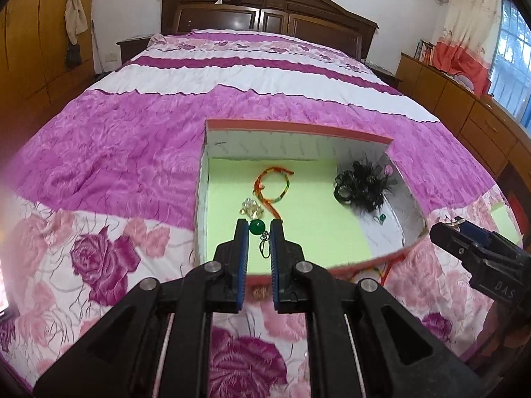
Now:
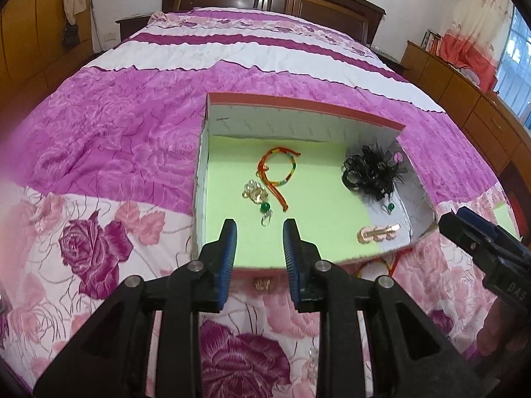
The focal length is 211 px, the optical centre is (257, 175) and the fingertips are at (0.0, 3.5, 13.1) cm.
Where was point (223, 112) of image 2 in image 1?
[221, 137]
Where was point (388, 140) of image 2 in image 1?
[378, 154]
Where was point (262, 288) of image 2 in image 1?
[259, 295]
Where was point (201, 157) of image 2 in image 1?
[201, 179]
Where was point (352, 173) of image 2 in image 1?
[343, 188]
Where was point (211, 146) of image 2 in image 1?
[211, 168]
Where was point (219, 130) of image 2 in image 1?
[218, 153]
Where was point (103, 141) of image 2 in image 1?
[111, 162]
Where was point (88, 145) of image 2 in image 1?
[96, 166]
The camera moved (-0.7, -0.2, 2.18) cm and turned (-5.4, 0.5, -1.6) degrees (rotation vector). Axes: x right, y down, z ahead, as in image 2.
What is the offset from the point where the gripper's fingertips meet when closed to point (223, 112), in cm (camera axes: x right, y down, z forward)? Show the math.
Same point in image 1: (221, 137)
Lens distortion: small
With the camera's turn undone = (221, 137) rotated by (5.4, -0.5, 1.6) degrees = (220, 115)
Shift in x = 220 - 223 = -3 px, too small to triangulate
Depth by eye: about 21.8 cm
Right of the camera: about -3.7 cm
Down from the camera: about -6.8 cm
Offset = (right, down, depth) - fingertips = (-3.7, -6.8, 21.8) - (0.0, 3.5, 13.1) = (-3.7, -10.3, 8.7) cm
Would the fingertips close on that exact spot? no
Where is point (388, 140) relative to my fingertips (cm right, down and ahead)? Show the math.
Same point in image 1: (378, 154)
Lens distortion: too large to triangulate
Depth by eye: about 26.7 cm
Right of the camera: about 19.6 cm
Down from the camera: about -5.2 cm
Offset = (right, down, depth) - fingertips = (19.6, -5.2, 26.7) - (0.0, 3.5, 13.1) = (19.6, -8.7, 13.6) cm
Would the fingertips close on that exact spot? no
